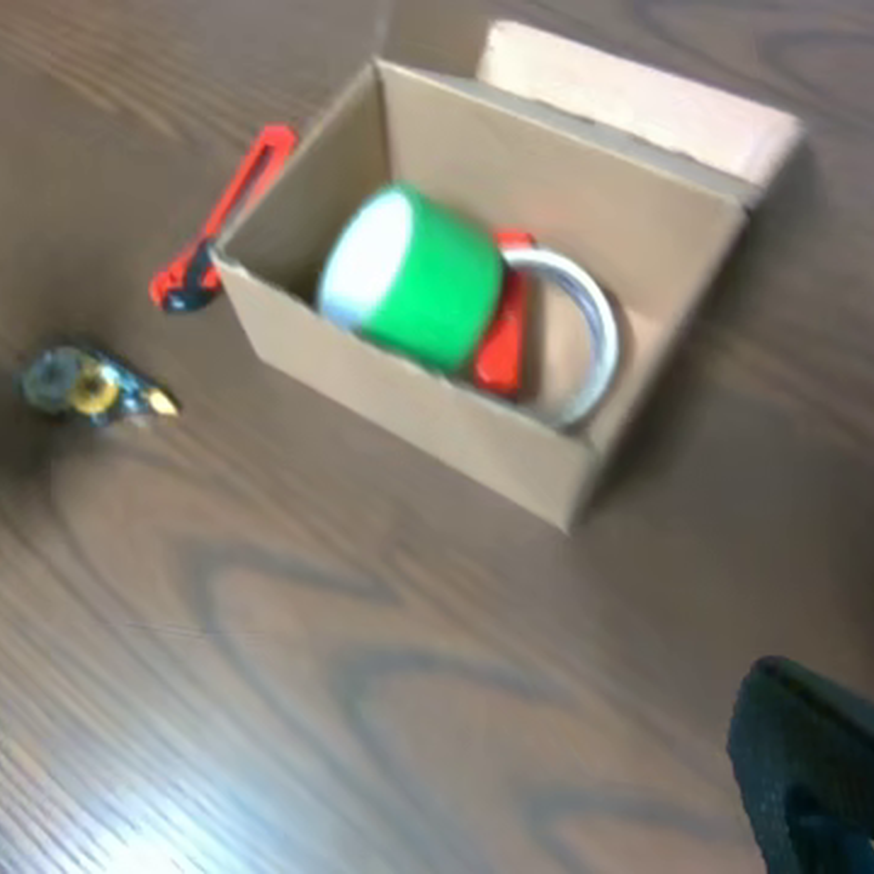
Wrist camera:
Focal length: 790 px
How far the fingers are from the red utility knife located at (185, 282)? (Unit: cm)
39.7 cm
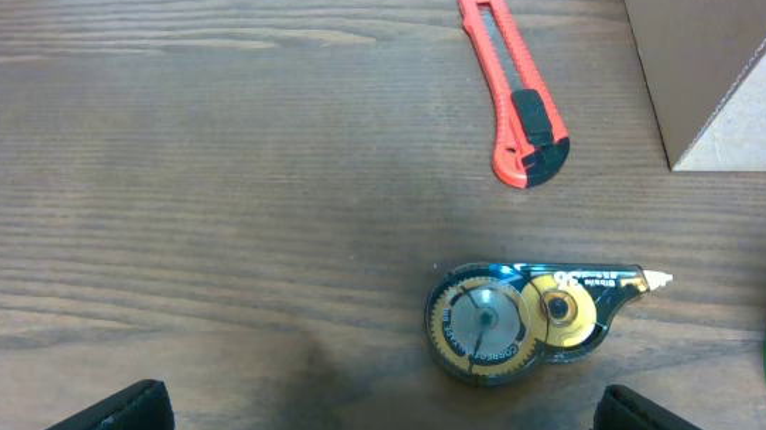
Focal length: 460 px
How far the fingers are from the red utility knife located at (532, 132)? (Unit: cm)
18.0 cm
